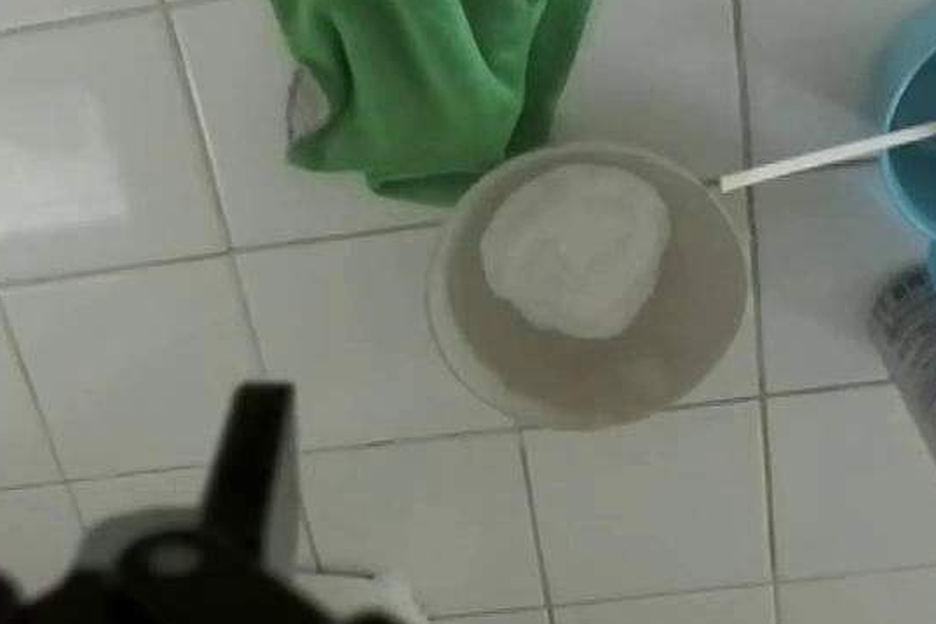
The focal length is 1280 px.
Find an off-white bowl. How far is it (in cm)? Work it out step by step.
Location: (565, 382)
Opposite edges: (427, 285), (746, 285)
Span in pixels = 746 - 427 = 319 px
Real span ≈ 13.0 cm
Distance = focal length · real span / span in pixels = 1280 · 13.0 / 319 = 52.2 cm
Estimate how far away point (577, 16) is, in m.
0.498
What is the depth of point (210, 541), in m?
0.118
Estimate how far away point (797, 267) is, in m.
0.552
